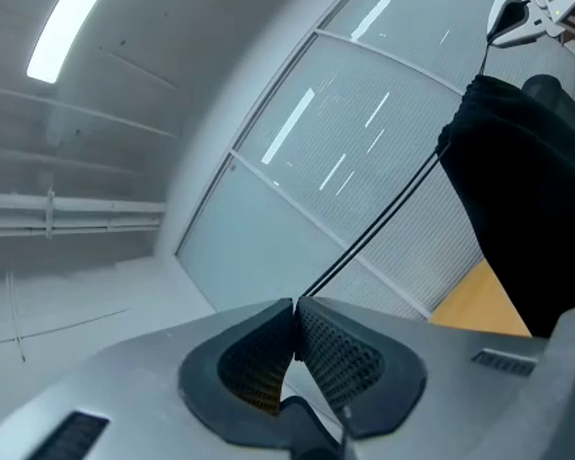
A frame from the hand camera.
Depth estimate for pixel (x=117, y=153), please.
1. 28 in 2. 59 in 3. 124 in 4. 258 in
2
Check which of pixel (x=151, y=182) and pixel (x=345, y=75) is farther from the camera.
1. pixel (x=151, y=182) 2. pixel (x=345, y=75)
1
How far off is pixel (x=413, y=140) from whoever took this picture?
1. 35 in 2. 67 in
1
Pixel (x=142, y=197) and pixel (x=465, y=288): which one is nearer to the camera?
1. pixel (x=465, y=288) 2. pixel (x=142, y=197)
1
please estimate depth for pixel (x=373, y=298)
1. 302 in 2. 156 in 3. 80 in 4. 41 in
4
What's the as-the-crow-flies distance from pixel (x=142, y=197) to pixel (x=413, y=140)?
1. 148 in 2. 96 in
2
